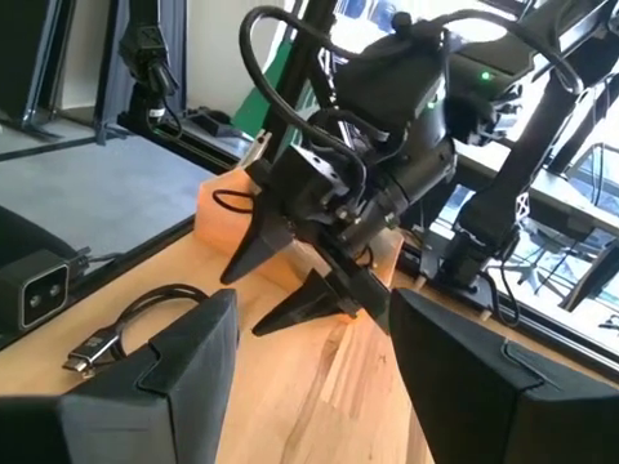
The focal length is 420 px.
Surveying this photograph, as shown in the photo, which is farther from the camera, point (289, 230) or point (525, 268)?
point (525, 268)

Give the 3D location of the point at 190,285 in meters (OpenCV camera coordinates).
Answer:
(-0.122, 0.055, 0.417)

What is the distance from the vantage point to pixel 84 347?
30.1 centimetres

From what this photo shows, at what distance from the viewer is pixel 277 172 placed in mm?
293

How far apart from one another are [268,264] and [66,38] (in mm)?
2866

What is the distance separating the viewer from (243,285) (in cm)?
48.1

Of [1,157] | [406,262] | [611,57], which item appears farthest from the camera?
[1,157]

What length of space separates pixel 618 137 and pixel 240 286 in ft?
10.80

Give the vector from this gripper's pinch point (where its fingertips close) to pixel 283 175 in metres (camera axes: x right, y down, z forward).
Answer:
(-0.021, -0.058, 0.180)

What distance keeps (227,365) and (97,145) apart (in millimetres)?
3070

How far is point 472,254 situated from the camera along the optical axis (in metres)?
0.66

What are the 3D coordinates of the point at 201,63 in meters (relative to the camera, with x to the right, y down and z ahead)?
(-0.916, -1.426, 3.467)

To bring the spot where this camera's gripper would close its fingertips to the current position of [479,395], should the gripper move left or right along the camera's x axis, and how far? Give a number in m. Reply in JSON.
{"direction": "right", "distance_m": 0.025}

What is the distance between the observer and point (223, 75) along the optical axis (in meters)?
3.48

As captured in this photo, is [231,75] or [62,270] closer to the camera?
[62,270]

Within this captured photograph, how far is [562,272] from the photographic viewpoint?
2983 mm

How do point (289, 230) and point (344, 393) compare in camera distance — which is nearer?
point (289, 230)

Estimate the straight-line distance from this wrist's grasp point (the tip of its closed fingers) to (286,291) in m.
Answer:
0.40

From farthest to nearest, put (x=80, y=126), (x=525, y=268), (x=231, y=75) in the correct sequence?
1. (x=231, y=75)
2. (x=525, y=268)
3. (x=80, y=126)

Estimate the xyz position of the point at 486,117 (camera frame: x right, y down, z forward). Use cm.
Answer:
(12.9, -8.4, 31.5)

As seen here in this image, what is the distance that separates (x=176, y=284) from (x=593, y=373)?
0.62 meters

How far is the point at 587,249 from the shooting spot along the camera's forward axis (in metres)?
2.76

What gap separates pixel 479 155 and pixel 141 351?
0.91 meters

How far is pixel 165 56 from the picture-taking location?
2.321 feet

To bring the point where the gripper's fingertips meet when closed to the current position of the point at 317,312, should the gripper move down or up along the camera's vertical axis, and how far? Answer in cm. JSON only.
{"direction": "down", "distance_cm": 4.4}

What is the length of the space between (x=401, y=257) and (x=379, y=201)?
389 millimetres

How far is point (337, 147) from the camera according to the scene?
0.891ft
